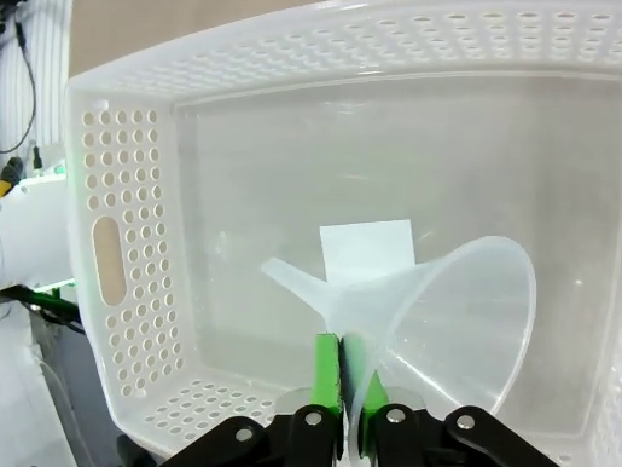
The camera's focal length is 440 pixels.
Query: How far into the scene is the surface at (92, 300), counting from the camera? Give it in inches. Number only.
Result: 9.2
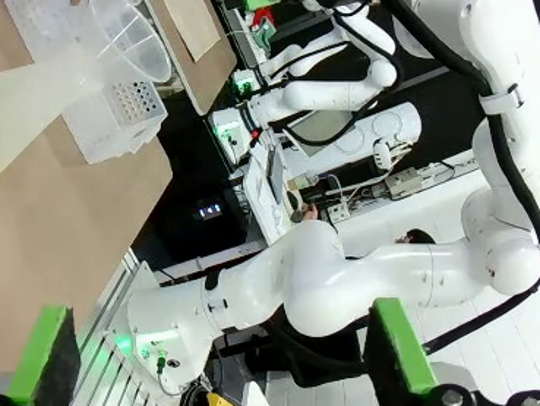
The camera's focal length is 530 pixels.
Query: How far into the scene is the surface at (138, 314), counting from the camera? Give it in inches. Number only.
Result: 35.7
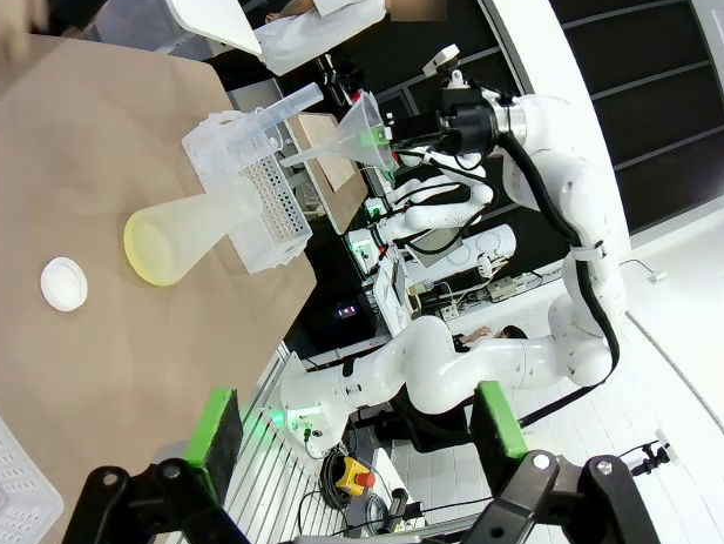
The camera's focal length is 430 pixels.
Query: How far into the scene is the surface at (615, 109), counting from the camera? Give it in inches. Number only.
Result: 165.6
